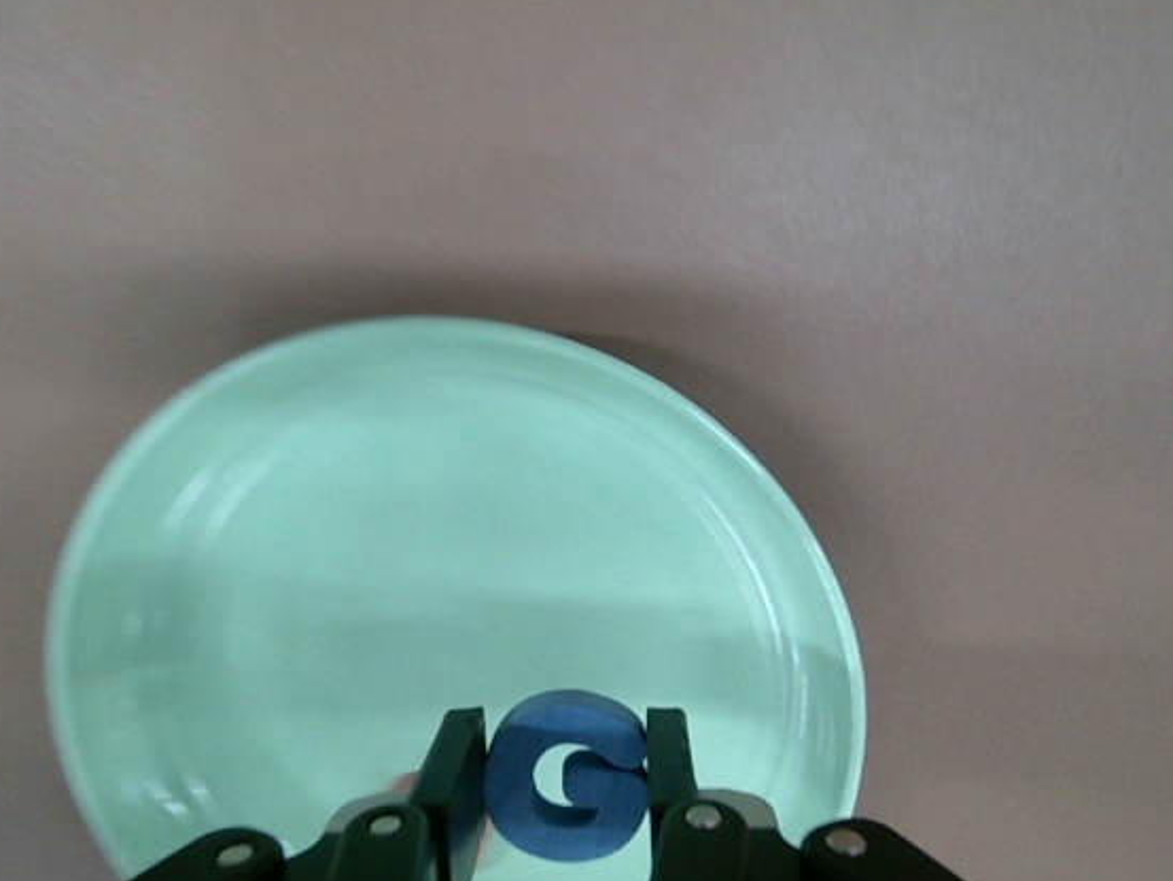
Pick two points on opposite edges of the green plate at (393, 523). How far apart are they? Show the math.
Real size ≈ 18.2 cm
Edges: (52, 607), (827, 565)
Size in pixels = sqrt((827 - 52)^2 + (607 - 565)^2) = 776 px
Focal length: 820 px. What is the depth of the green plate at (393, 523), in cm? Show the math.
Depth = focal length * real size / size in pixels = 820 * 18.2 / 776 = 19.2 cm
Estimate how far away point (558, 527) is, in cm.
20.4
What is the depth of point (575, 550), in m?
0.206
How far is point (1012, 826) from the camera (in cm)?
22.0
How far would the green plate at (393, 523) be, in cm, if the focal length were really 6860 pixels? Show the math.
Depth = focal length * real size / size in pixels = 6860 * 18.2 / 776 = 160.9 cm
